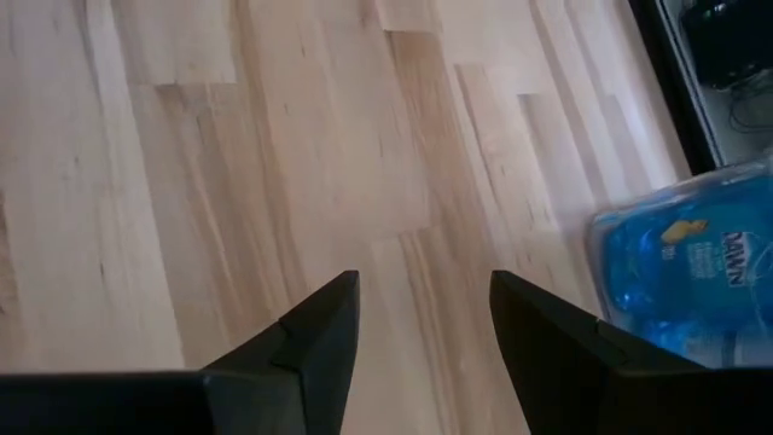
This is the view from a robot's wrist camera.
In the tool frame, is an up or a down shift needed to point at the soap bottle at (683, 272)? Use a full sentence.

In the end effector's frame, pointing straight at the soap bottle at (683, 272) requires the gripper to move down.

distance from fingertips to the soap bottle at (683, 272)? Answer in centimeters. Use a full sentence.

From the fingertips, the distance to the soap bottle at (683, 272) comes to 19.0 cm.

